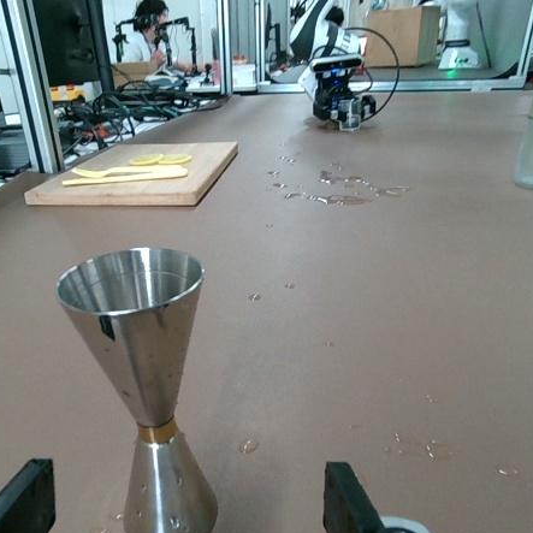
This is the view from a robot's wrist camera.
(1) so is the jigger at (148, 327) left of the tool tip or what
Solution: yep
